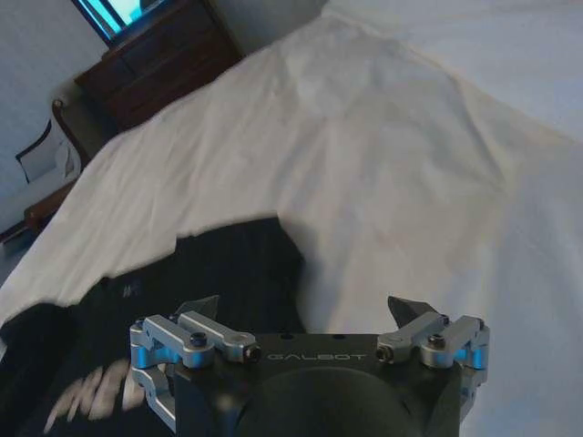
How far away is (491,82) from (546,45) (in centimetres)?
8.9

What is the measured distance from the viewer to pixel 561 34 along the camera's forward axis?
14.47 inches

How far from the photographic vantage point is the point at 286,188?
1.806 ft

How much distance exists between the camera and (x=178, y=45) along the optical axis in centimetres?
259.6

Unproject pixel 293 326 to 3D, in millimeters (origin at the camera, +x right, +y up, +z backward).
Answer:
(7, -104, -352)

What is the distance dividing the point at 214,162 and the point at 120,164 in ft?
1.876

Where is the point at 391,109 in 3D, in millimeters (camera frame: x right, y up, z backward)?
(164, 175, -559)

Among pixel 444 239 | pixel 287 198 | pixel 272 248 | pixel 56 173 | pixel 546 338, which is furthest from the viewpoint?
pixel 56 173

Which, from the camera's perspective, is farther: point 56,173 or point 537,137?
point 56,173

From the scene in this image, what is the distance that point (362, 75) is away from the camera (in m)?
0.683

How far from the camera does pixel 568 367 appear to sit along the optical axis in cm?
23.0

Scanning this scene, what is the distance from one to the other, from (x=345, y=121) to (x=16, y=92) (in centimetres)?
359.5

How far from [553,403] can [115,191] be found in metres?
1.019

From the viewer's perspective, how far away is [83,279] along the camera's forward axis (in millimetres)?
680

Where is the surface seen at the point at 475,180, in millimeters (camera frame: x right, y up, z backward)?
(202, 44, -381)

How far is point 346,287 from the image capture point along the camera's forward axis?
374mm

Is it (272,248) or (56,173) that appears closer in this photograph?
(272,248)

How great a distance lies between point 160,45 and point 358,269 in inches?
108.65

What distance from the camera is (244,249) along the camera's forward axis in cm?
47.9

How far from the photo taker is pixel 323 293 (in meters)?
0.384

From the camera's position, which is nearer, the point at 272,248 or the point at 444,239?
the point at 444,239

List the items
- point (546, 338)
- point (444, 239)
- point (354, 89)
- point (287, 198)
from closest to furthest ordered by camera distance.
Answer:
1. point (546, 338)
2. point (444, 239)
3. point (287, 198)
4. point (354, 89)

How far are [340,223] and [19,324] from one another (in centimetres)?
49.9
